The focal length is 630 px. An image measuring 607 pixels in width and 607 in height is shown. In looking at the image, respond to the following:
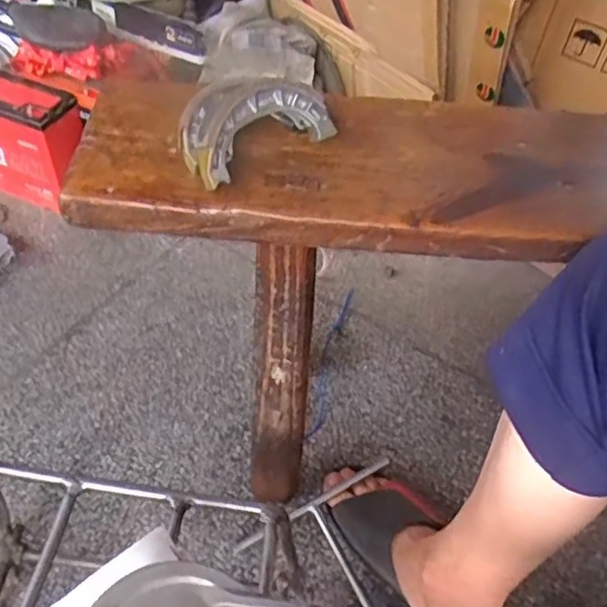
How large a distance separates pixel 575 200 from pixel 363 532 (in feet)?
1.268

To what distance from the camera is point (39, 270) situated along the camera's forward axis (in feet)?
2.987

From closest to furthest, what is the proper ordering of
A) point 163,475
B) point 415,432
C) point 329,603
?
point 329,603, point 163,475, point 415,432

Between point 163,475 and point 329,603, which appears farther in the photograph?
point 163,475

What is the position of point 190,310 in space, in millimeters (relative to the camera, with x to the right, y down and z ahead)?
(-158, 9, 881)

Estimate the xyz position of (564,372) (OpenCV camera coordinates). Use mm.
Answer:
(160, 42, 394)

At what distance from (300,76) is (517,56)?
0.989 ft

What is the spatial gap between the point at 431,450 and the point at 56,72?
2.479 feet

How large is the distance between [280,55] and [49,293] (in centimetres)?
48.6

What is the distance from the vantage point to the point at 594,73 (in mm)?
811

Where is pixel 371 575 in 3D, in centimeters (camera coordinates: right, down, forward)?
(7.0, 28.0, 65.6)

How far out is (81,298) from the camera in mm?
886

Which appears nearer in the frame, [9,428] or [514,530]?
[514,530]

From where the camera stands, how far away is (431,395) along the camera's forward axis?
0.820 metres

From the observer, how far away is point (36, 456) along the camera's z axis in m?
0.711

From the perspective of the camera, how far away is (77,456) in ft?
2.342

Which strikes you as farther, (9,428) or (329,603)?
(9,428)

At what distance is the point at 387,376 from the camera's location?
0.832 m

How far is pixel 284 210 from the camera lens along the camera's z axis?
1.348 feet

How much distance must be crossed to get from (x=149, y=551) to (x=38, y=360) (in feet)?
1.502

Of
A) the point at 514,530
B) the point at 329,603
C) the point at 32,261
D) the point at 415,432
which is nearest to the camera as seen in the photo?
the point at 514,530

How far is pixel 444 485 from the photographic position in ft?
2.419

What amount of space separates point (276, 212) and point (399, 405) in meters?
0.457
